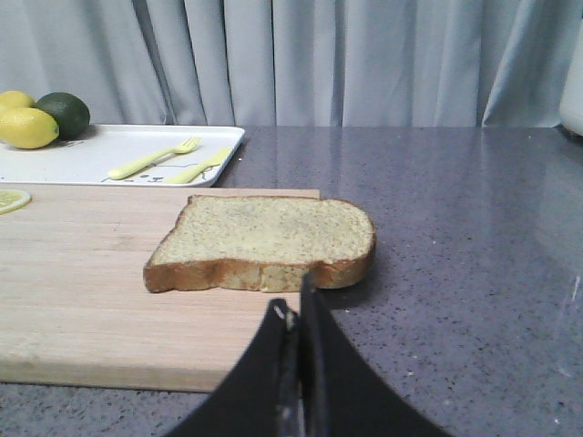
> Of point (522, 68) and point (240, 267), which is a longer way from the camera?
Point (522, 68).
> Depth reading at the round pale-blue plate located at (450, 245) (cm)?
No round pale-blue plate visible.
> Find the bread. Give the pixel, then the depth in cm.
(269, 242), 29.3 cm
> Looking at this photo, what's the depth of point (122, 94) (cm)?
About 77.4 cm.
